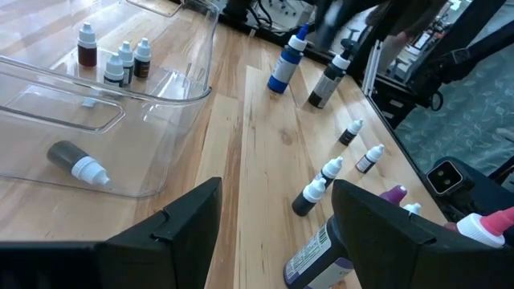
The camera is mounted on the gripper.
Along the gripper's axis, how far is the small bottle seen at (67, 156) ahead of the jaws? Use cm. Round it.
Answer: 8cm
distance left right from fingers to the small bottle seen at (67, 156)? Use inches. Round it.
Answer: 6in left
